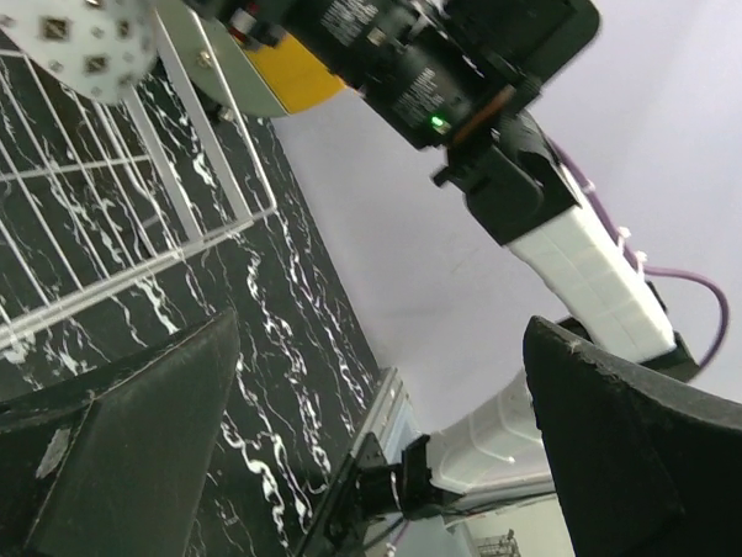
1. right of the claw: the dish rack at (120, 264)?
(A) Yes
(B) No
B
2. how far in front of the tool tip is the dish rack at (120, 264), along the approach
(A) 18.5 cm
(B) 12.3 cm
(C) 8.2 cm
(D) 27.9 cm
A
